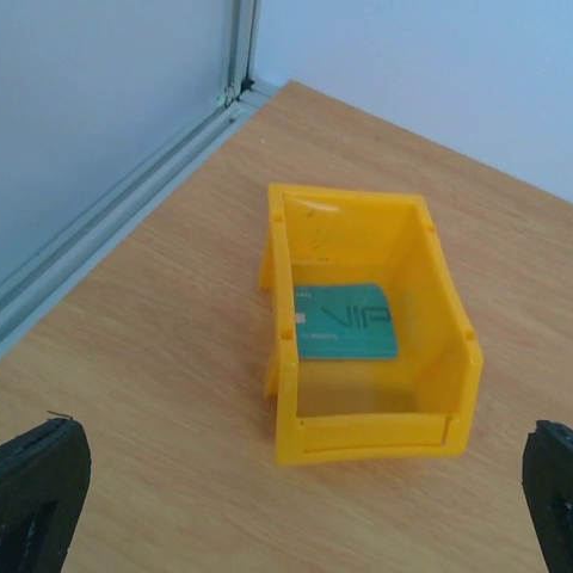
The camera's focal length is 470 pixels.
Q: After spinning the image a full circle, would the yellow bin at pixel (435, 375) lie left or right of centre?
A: right
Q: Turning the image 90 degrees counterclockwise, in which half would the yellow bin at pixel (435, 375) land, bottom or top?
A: top
